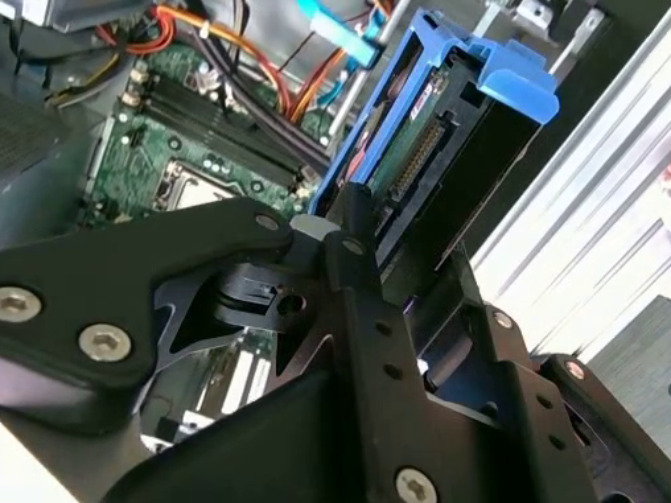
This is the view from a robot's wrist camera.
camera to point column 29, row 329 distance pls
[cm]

The camera is 6.6 cm from point column 29, row 329.

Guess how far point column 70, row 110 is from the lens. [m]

Estimated at 0.425 m.

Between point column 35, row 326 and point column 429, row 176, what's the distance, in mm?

Just about 96 mm.

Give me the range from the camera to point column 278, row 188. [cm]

About 45.0 cm.

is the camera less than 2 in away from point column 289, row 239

no

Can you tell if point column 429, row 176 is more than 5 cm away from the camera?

yes

